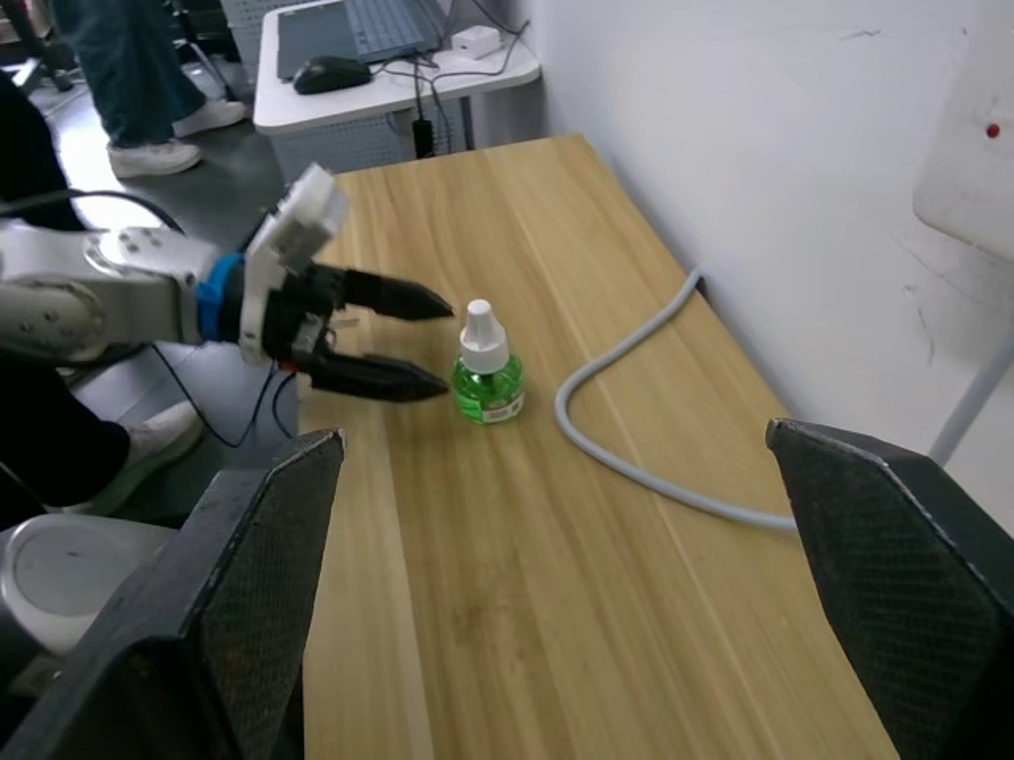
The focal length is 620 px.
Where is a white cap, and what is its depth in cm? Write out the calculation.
Position in the image: (484, 336)
Opposite edges: (472, 300), (490, 373)
Apparent size = √((490 − 472)² + (373 − 300)²) = 75 px
True size ≈ 4.5 cm
Depth = focal length × true size / apparent size = 620 × 4.5 / 75 = 37.2 cm
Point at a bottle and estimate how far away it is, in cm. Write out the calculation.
Position in the image: (487, 371)
Opposite edges: (457, 363), (518, 359)
Apparent size = √((518 − 457)² + (363 − 359)²) = 61 px
True size ≈ 3.7 cm
Depth = focal length × true size / apparent size = 620 × 3.7 / 61 = 37.6 cm
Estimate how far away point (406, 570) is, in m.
0.322
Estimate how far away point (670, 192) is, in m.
0.537
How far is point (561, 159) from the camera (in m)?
0.620
